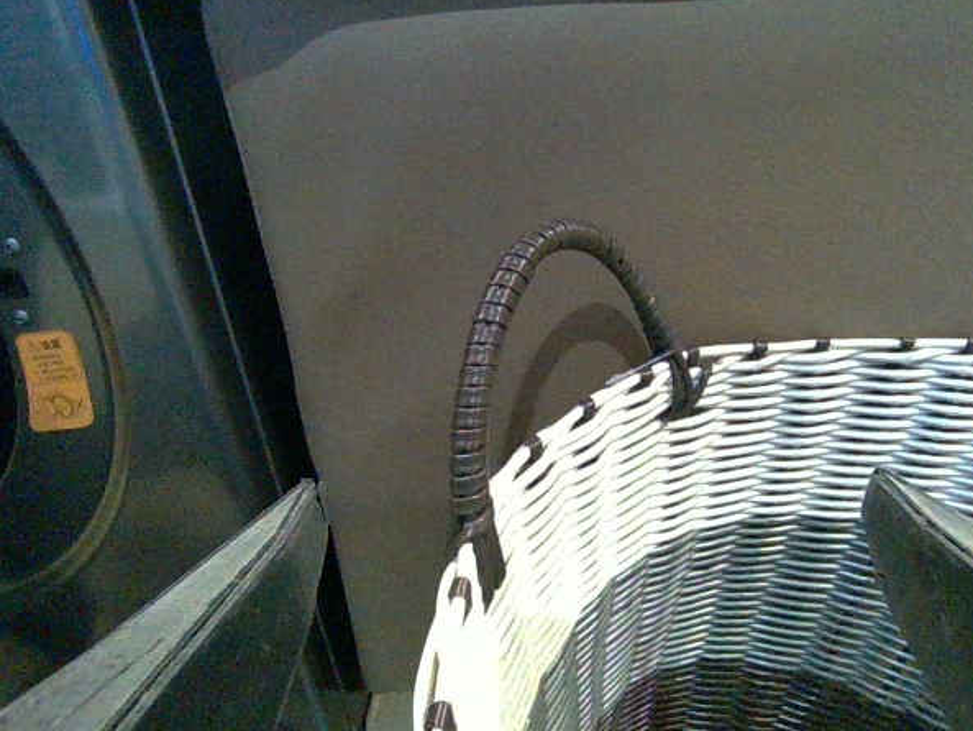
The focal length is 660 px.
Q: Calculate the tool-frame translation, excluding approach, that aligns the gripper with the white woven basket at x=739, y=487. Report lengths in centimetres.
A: 10.6 right; 17.2 down
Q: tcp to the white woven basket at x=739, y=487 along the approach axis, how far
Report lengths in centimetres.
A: 19.0
